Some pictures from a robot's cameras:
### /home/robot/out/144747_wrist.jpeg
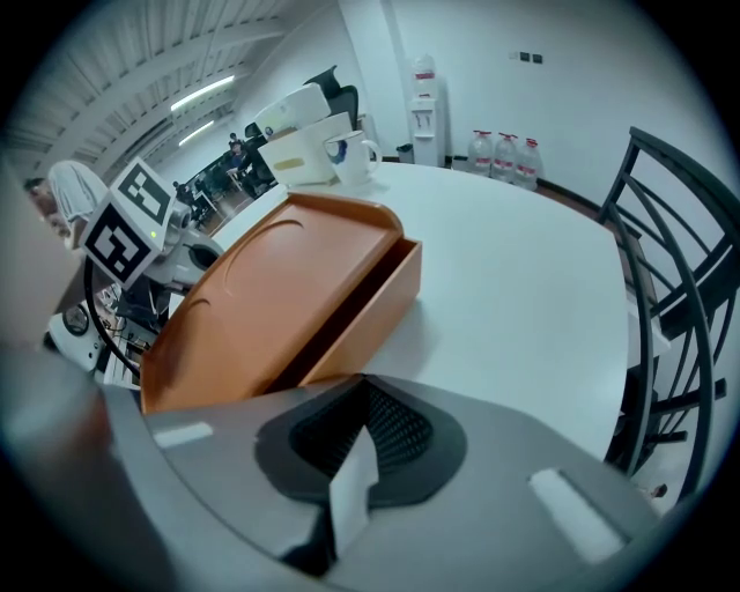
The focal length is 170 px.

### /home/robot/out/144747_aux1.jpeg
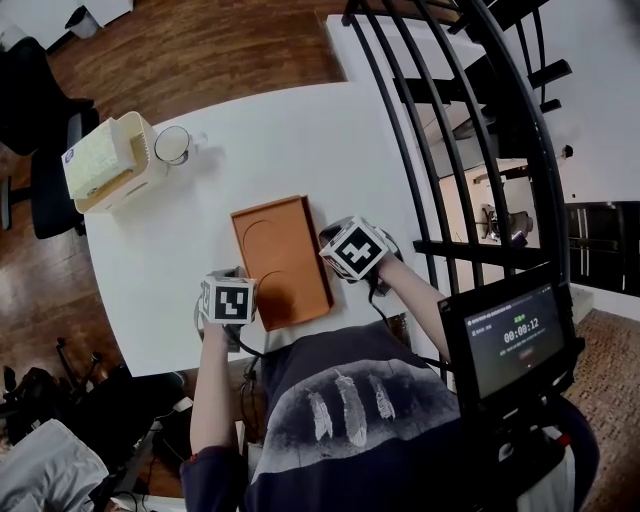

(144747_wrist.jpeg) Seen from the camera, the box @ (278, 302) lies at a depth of 0.09 metres.
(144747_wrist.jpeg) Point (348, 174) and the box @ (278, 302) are 0.30 metres apart.
